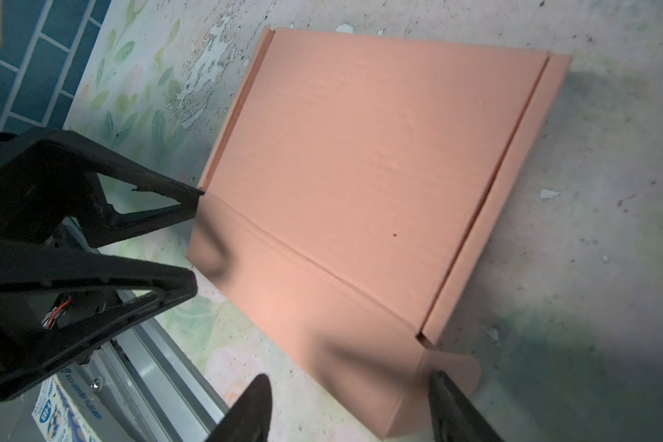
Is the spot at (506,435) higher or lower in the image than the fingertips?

lower

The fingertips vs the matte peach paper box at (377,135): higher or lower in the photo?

lower

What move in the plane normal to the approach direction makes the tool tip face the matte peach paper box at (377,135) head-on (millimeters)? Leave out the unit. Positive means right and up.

15, 71

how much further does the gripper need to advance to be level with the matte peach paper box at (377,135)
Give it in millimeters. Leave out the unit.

57

